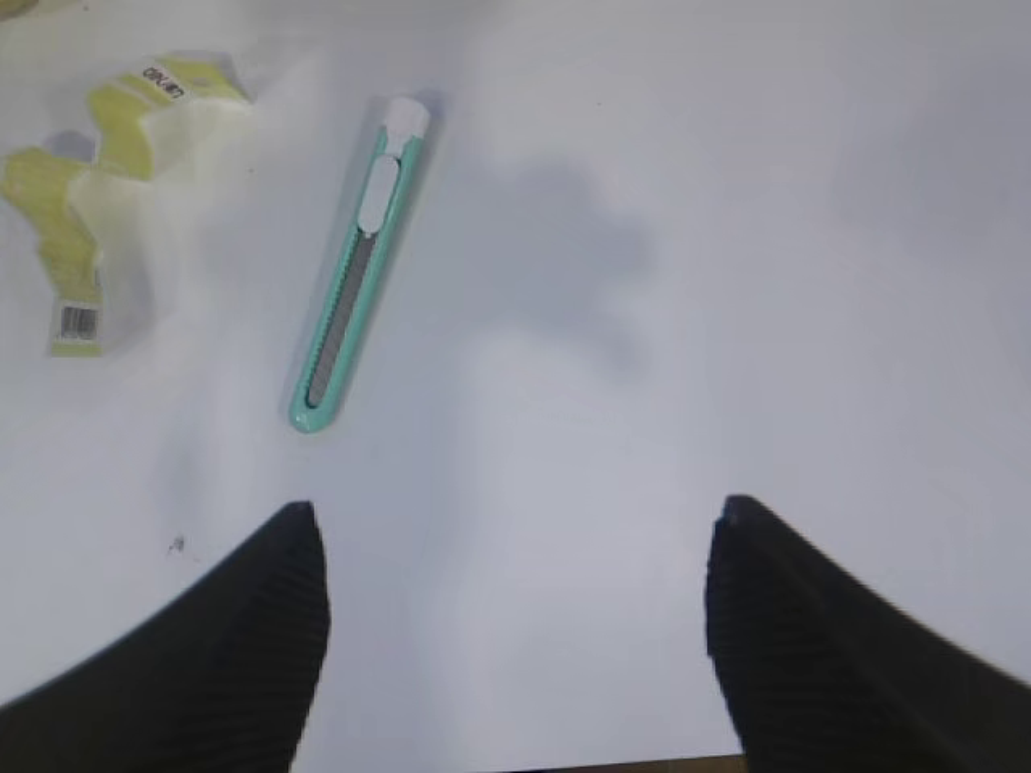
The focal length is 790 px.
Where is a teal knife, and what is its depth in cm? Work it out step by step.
Location: (358, 290)
Edge pixels: (307, 431), (414, 99)
Size in pixels = sqrt((414 - 307)^2 + (431 - 99)^2) = 349 px
Actual size: about 12.7 cm
Distance = focal length * actual size / size in pixels = 790 * 12.7 / 349 = 28.7 cm
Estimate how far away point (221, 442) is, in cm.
30.0
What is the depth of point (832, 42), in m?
0.287
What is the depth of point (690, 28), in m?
0.289
